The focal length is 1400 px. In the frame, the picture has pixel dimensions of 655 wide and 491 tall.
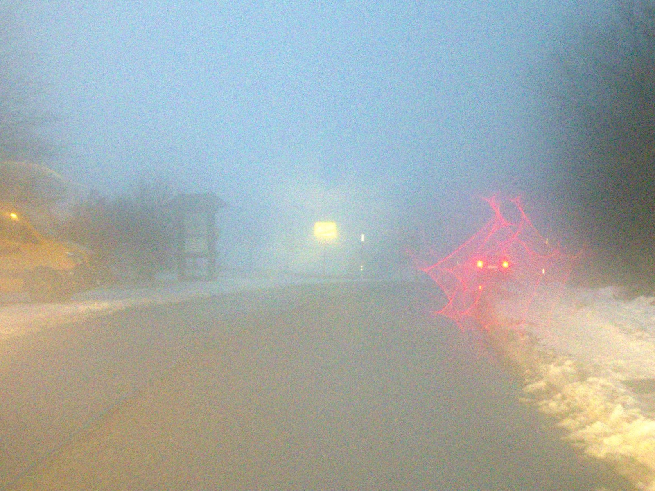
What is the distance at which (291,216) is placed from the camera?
209ft

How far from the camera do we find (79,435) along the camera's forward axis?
10.2m

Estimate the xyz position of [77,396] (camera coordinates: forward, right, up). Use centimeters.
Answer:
(1236, -221, -133)

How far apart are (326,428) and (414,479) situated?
82.6 inches

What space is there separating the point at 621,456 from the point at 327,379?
17.6ft

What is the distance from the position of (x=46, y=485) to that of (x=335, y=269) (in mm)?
55506

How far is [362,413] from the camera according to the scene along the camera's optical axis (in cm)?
1152

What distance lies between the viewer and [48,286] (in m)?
29.6

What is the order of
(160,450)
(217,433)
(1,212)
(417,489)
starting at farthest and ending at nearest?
(1,212)
(217,433)
(160,450)
(417,489)

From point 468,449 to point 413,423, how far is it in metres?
1.29

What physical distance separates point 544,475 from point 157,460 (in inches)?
98.6

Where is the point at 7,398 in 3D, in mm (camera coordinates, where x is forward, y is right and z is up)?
(12129, -2778, -1318)

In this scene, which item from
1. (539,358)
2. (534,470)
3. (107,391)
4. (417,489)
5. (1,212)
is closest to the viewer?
(417,489)

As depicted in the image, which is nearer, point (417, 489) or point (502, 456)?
point (417, 489)

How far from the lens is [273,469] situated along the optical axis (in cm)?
875

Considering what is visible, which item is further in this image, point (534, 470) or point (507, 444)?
point (507, 444)

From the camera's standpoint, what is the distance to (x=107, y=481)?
27.2 feet

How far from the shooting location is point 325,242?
63759 mm

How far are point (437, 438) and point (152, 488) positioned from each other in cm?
267

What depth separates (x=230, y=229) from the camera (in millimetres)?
45008

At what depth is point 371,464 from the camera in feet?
30.1

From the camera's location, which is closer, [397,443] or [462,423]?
[397,443]

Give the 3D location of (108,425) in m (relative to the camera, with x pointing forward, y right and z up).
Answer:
(10.61, -1.66, -1.36)
